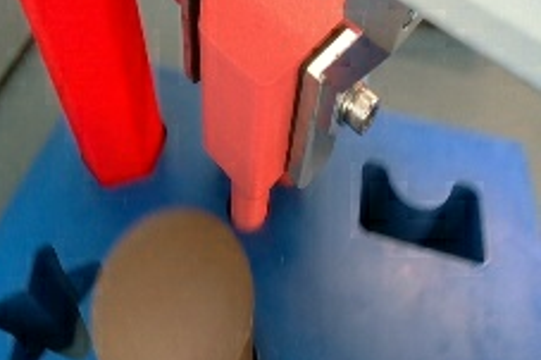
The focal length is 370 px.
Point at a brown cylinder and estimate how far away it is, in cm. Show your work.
Pixel: (172, 303)
Opposite edges: (94, 338), (251, 338)
Apparent span = 251 - 94 = 157 px
Actual span ~ 3.8 cm
Depth = focal length * actual span / apparent span = 370 * 3.8 / 157 = 9.0 cm
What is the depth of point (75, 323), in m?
0.195
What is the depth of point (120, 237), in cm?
16.1
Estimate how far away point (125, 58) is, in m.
0.144
